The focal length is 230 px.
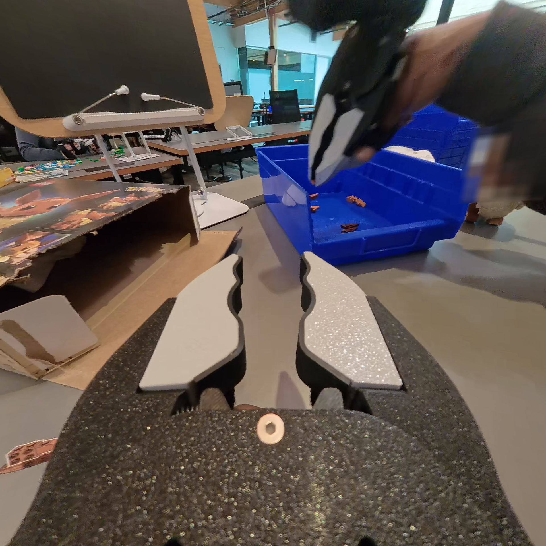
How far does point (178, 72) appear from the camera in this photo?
1.286 ft

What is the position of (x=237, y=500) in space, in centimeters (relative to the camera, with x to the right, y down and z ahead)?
(-0.6, 4.0, 4.0)

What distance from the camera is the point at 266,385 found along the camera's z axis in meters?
0.180

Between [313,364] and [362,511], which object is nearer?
[362,511]

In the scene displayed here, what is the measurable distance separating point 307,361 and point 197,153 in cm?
187.5

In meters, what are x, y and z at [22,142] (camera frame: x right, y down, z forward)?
(-1.714, -0.895, 1.566)

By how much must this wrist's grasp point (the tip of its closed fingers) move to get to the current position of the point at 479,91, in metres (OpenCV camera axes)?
(0.193, -0.159, 0.069)

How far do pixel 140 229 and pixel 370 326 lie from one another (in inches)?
16.44

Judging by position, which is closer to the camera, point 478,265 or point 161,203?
point 478,265

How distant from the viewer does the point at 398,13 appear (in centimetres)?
18.5

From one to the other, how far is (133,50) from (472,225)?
607 millimetres

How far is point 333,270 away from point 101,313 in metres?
0.250

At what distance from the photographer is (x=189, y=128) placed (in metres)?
2.951

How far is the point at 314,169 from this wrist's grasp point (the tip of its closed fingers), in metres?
0.201

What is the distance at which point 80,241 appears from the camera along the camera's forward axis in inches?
13.04

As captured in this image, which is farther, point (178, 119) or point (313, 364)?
point (178, 119)

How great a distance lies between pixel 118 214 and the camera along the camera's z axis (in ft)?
0.807

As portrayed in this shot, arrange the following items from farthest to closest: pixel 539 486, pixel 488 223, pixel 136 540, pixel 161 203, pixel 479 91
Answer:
pixel 488 223, pixel 161 203, pixel 479 91, pixel 539 486, pixel 136 540

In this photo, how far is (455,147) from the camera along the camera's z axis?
75.8 cm

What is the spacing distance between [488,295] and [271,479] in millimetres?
319

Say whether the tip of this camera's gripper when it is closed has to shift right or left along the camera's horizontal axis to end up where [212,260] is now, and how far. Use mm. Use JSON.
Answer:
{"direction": "left", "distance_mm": 81}

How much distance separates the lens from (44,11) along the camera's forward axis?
11.20 inches

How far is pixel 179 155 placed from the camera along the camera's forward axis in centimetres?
157.5

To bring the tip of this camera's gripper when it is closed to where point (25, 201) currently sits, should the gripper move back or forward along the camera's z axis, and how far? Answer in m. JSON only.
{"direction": "forward", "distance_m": 0.158}

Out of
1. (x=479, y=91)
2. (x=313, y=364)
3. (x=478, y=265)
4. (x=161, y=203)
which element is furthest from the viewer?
(x=161, y=203)

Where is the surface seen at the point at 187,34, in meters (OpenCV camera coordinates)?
(-0.145, -0.405, 0.389)

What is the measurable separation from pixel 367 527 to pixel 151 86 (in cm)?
52.5
